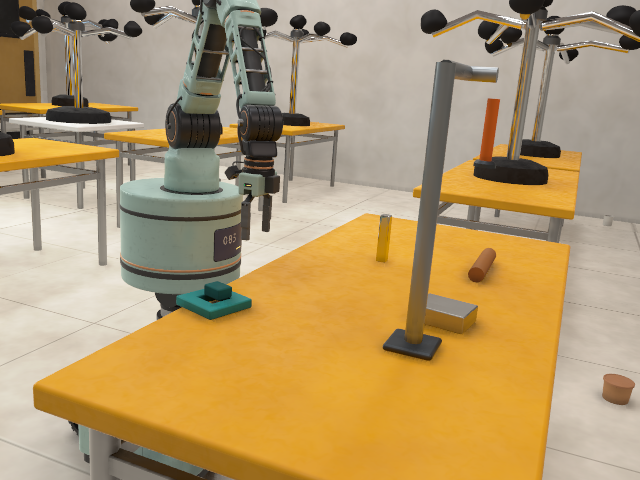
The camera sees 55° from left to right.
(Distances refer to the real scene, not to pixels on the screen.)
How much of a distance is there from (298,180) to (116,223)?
3099 millimetres

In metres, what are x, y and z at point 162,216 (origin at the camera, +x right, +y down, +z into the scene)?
(-0.407, -0.061, 1.573)

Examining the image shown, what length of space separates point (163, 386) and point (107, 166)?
7170 millimetres

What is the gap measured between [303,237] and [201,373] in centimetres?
388.8

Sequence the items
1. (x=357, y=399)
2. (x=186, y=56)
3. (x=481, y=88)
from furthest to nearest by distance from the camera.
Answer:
(x=186, y=56)
(x=481, y=88)
(x=357, y=399)

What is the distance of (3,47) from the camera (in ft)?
27.75

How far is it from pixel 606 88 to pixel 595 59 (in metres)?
0.32

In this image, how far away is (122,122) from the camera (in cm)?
575.5

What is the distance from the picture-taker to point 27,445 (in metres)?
2.03

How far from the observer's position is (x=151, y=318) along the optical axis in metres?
3.13

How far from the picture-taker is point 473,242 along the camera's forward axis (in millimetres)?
2102

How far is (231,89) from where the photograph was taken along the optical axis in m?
8.07

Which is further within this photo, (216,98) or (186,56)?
(186,56)

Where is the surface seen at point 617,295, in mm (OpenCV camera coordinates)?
(1975, 368, 4045)

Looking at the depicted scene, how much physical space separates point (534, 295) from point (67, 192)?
5.37 metres

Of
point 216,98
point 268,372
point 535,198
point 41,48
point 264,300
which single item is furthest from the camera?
point 41,48

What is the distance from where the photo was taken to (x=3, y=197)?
5.57 meters

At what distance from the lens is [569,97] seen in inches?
255.51

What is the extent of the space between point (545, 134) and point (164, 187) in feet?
19.12

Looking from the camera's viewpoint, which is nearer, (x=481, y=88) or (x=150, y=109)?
(x=481, y=88)

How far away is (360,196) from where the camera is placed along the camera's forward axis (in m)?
6.88

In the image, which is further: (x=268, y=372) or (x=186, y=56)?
(x=186, y=56)

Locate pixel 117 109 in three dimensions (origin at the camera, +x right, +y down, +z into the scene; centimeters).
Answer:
(-245.0, -157.9, 737.3)
